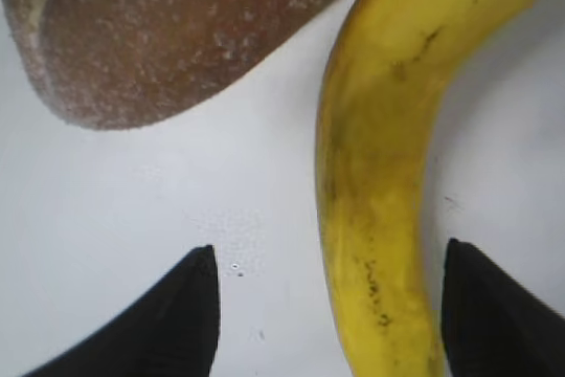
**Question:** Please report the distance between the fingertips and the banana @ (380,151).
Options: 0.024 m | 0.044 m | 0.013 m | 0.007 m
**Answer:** 0.044 m

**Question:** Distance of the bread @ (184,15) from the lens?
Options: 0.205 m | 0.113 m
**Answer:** 0.113 m

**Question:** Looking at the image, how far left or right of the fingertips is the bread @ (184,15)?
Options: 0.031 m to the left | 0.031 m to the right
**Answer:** 0.031 m to the left

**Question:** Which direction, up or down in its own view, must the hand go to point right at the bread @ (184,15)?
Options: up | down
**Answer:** up

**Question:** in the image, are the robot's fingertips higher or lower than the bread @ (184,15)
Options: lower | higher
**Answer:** lower

